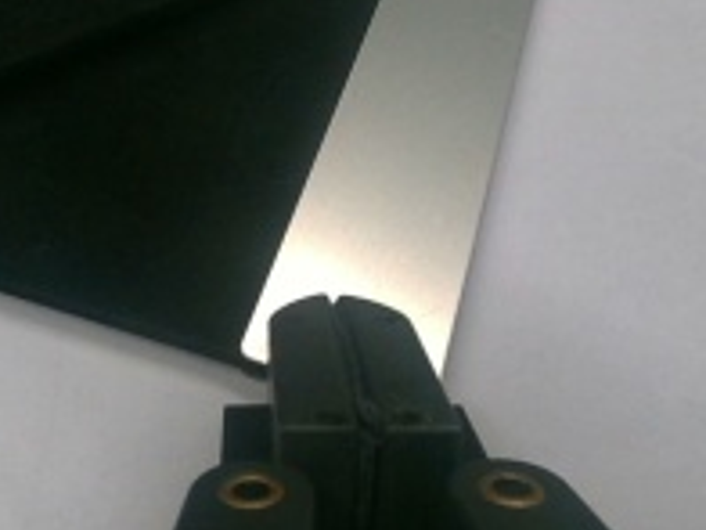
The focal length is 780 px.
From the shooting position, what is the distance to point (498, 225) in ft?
0.44

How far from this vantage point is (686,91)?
0.520 feet

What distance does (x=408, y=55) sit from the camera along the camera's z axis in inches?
6.04

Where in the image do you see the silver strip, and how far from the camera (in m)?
(408, 178), 0.137 m

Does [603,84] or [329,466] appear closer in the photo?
[329,466]

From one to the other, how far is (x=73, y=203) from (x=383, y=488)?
6.1cm

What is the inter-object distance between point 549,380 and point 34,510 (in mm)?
76

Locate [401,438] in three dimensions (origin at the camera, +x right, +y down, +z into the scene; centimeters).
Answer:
(0.4, 1.6, 7.4)

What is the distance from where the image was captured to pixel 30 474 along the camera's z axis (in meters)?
0.10

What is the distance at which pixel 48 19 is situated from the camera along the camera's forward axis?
12.7 centimetres

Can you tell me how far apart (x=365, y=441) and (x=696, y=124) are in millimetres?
109

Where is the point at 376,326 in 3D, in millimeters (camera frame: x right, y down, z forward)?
(2, 7, 94)

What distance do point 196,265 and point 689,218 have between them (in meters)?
0.09

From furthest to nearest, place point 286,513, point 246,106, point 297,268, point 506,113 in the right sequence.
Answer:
point 506,113
point 246,106
point 297,268
point 286,513

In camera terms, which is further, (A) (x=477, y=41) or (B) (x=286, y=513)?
(A) (x=477, y=41)

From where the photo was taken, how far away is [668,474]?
11.4 cm

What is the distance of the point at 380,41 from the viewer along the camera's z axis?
154 mm

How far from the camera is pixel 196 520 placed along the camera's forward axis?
0.06m
